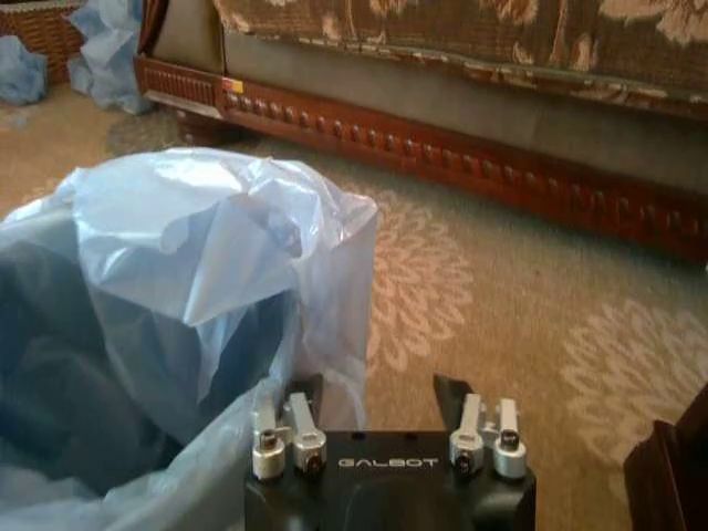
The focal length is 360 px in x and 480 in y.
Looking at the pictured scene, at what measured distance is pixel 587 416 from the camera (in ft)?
1.675

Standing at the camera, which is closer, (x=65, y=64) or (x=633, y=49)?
(x=633, y=49)

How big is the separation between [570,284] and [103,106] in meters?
1.306

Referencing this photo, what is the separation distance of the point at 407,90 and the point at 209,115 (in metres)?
0.500

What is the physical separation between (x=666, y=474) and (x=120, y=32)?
135.7cm

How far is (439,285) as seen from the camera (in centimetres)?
67.0

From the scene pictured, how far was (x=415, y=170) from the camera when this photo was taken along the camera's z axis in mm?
754

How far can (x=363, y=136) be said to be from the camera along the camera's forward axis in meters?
0.765

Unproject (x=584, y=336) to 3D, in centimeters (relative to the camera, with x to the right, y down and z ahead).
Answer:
(38.6, 8.3, 60.9)

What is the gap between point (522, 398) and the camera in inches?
20.63

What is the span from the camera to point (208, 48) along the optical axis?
2.683 ft

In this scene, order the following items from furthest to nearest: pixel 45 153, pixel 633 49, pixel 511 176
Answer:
pixel 45 153
pixel 511 176
pixel 633 49

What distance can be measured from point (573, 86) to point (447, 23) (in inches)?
7.90

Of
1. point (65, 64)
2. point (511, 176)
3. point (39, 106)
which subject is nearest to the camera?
point (511, 176)

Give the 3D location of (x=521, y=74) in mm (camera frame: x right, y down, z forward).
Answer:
(249, -225, 544)

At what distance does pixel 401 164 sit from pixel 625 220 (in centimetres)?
42.3

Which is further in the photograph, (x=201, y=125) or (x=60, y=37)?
(x=60, y=37)

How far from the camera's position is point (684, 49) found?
1.539ft

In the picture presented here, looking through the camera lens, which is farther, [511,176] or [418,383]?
[511,176]

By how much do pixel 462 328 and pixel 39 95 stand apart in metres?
1.308

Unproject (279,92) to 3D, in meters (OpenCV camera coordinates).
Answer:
(-0.175, -0.300, 0.799)

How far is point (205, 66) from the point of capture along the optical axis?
0.843m

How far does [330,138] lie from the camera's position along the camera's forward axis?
2.611 feet
